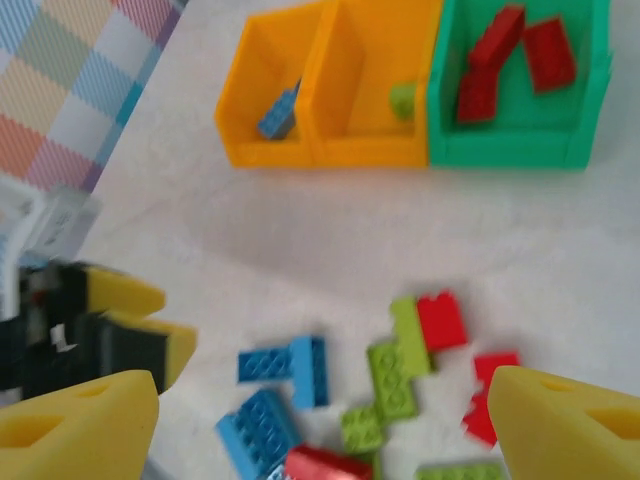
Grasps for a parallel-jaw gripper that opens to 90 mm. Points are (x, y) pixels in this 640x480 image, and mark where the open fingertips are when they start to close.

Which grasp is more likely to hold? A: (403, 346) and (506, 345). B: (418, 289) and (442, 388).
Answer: B

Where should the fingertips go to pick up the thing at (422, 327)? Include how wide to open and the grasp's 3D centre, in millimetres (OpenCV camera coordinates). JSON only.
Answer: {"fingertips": [[391, 344], [481, 327]], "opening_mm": 76, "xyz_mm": [100, 79, 329]}

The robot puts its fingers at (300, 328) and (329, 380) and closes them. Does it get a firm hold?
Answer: No

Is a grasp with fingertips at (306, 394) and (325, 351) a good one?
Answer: No

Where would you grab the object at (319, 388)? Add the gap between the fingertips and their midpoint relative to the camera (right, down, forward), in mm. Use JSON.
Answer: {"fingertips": [[284, 383], [349, 363]], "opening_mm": 70, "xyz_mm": [1, 124, 367]}

